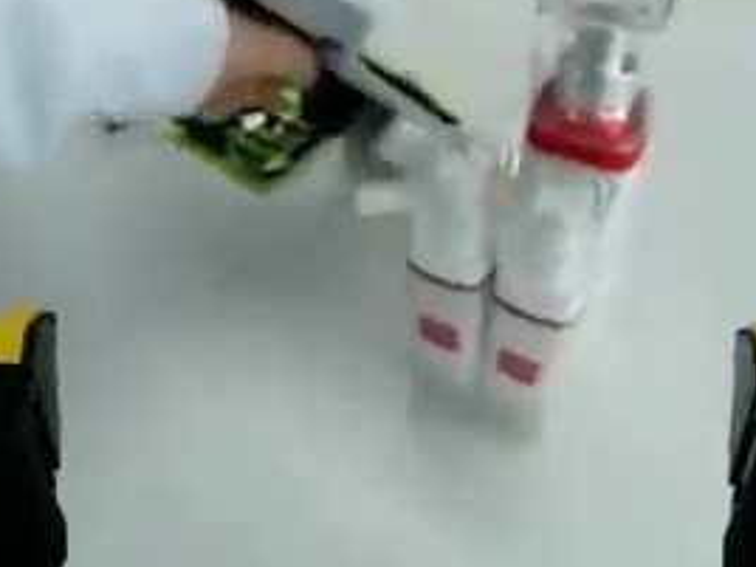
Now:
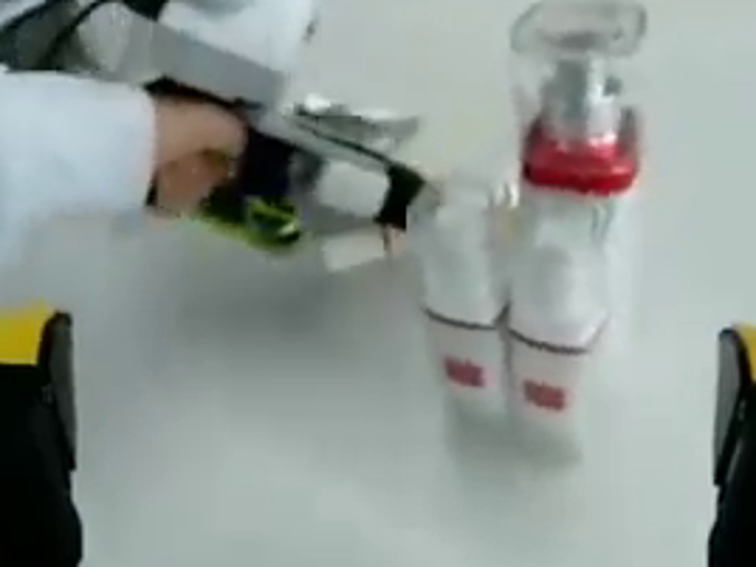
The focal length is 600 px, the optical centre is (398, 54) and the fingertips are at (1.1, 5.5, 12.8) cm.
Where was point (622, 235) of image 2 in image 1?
[621, 213]
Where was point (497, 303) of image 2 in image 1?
[484, 265]
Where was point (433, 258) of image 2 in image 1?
[426, 211]
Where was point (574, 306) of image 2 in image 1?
[564, 278]
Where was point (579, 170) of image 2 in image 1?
[584, 142]
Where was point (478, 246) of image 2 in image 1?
[475, 205]
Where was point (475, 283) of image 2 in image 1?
[465, 242]
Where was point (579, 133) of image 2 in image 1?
[591, 105]
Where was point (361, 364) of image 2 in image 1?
[340, 313]
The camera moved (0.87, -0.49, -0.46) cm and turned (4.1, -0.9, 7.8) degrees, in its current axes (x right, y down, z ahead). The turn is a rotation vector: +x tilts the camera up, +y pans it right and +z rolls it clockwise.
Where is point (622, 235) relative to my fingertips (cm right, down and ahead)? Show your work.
Same point in image 1: (621, 213)
Lens distortion: noticeable, but triangulation still works here
Without the rotation = (621, 213) rotated by (-4.1, 0.9, -7.8) degrees = (659, 227)
Disparity in x = 659 - 622 = 37 px
Pixels from centre = 659 - 398 = 261 px
Depth = (focal length · move right - pixels from centre · move ahead) / disparity = (600 · 0.87 - 261 · (-0.46)) / 37 = (522 - (-120.06)) / 37 = 642.06 / 37 = 17.4 cm
Right of the camera ≈ 7.0 cm
Down from the camera ≈ 5.7 cm
Offset = (right, down, depth) - fingertips = (7.0, 5.7, 17.4) - (1.1, 5.5, 12.8) = (5.9, 0.2, 4.6) cm
Between the fingers? no
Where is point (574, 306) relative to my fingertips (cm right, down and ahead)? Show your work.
Same point in image 1: (564, 278)
Lens distortion: noticeable, but triangulation still works here
Without the rotation = (564, 278) rotated by (-4.1, 0.9, -7.8) degrees = (612, 303)
Disparity in x = 612 - 574 = 38 px
Pixels from centre = 612 - 398 = 214 px
Depth = (focal length · move right - pixels from centre · move ahead) / disparity = (600 · 0.87 - 214 · (-0.46)) / 38 = (522 - (-98.44)) / 38 = 620.44 / 38 = 16.3 cm
Right of the camera ≈ 5.3 cm
Down from the camera ≈ 7.5 cm
Offset = (right, down, depth) - fingertips = (5.3, 7.5, 16.3) - (1.1, 5.5, 12.8) = (4.2, 2.0, 3.5) cm
Between the fingers? no
